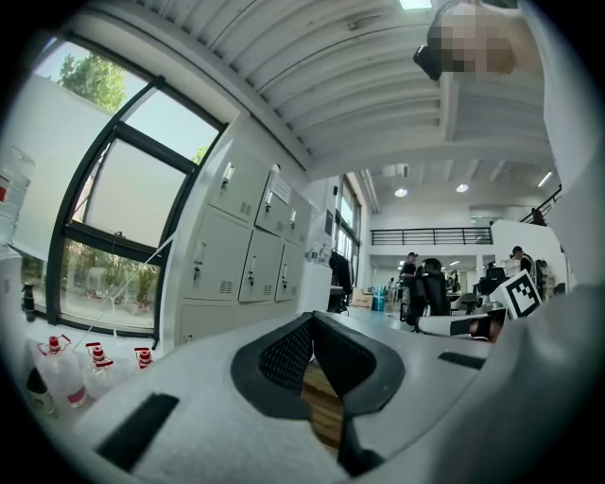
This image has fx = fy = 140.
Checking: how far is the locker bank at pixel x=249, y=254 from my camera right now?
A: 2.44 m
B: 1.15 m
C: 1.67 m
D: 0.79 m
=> D
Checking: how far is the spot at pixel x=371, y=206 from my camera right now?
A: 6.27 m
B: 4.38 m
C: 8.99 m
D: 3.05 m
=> A
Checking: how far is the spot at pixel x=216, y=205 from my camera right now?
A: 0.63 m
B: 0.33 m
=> A
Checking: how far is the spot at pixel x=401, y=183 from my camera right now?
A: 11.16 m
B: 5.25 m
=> B
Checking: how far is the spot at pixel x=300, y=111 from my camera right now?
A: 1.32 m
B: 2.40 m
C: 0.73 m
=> A
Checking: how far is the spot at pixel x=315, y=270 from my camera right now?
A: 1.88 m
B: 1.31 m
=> B
